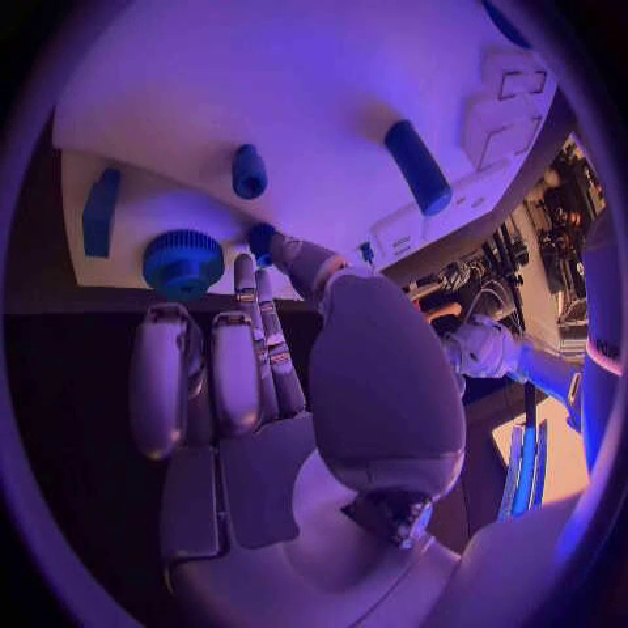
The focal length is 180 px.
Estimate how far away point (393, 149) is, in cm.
6.4
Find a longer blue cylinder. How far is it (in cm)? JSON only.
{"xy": [418, 165], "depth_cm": 5.7}
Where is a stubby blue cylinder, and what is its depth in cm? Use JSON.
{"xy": [250, 172], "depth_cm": 5.2}
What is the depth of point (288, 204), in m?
0.099
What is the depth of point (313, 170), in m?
0.078
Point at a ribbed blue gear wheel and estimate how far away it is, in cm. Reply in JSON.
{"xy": [182, 262], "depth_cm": 9.3}
